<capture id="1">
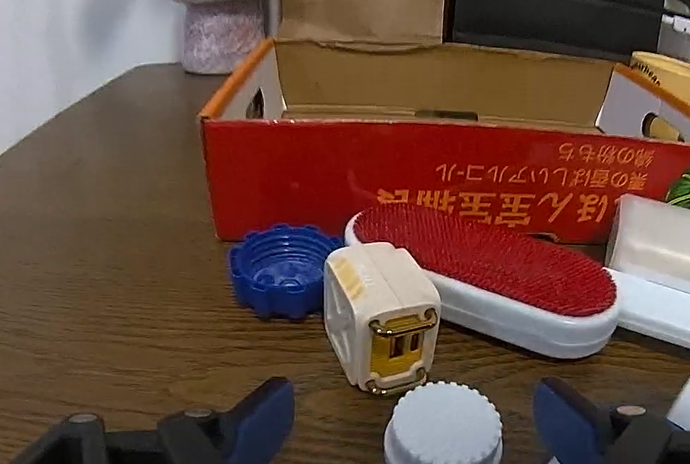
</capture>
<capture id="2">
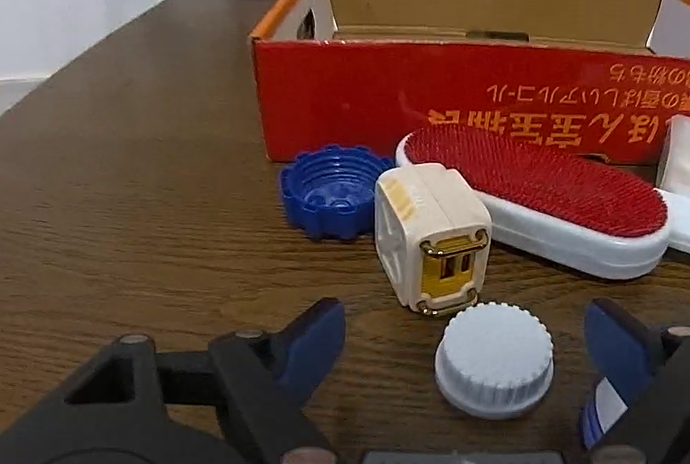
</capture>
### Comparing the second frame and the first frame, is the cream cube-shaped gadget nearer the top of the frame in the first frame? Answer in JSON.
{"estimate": "no"}

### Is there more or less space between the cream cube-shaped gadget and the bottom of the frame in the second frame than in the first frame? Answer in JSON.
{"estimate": "more"}

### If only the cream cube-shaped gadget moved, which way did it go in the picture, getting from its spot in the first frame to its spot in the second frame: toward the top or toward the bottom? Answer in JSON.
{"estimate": "toward the top"}

